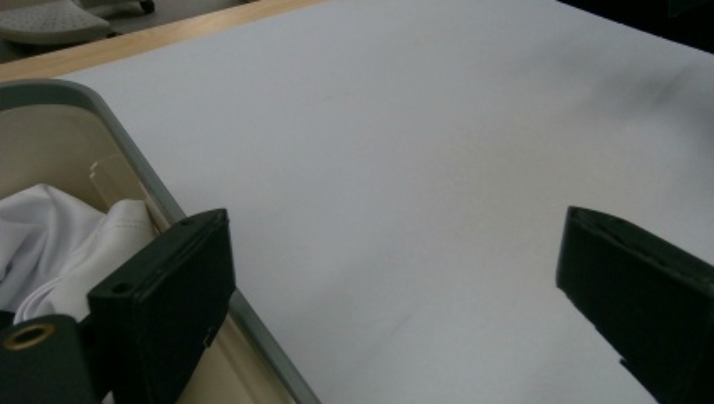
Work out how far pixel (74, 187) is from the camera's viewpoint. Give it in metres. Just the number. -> 0.205
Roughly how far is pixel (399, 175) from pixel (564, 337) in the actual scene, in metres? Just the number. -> 0.146
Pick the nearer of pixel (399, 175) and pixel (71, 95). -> pixel (71, 95)
